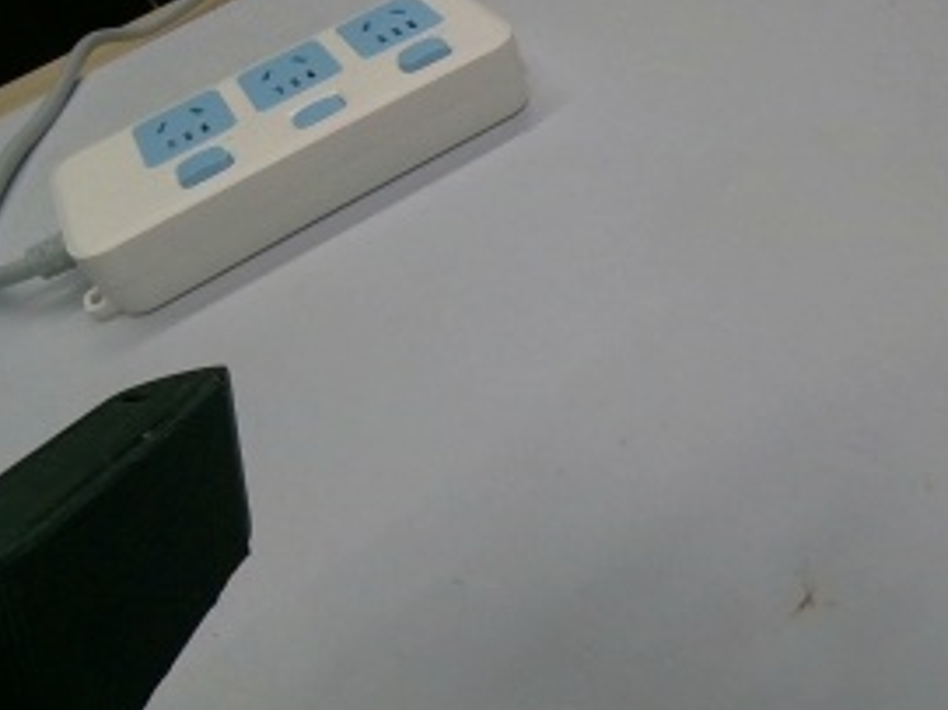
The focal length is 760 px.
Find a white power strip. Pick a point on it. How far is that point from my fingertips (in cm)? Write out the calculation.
Where the fingertips would meet: at (624, 402), depth ~ 11.2 cm
White power strip: at (194, 187), depth ~ 24.5 cm
Forward = object depth - fingertip depth = 24.5 - 11.2 = 13.3 cm
Right of the fingertips ~ -12.8 cm
Down from the fingertips ~ -6.8 cm
Distance = sqrt(forward**2 + right**2 + down**2) = sqrt(13.3**2 + (-12.8)**2 + (-6.8)**2) = 19.7 cm
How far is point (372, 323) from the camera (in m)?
0.231
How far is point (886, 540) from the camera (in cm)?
16.1
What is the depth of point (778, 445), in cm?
17.9
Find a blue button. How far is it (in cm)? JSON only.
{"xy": [428, 47], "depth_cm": 26.2}
